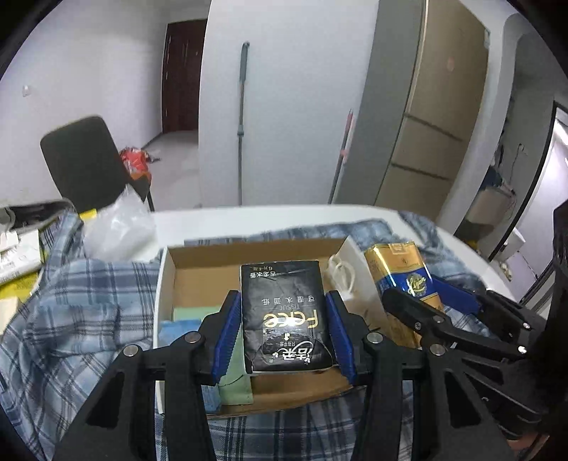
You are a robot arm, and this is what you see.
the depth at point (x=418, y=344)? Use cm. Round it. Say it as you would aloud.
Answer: eleven centimetres
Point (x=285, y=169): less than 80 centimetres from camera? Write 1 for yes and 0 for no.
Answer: 0
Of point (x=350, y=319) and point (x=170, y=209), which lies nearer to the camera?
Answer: point (x=350, y=319)
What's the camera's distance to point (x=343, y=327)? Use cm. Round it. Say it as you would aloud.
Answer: nine centimetres
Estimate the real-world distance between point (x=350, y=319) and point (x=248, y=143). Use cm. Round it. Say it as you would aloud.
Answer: one hundred twenty-seven centimetres
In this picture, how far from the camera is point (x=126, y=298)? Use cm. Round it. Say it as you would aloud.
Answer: eighteen centimetres
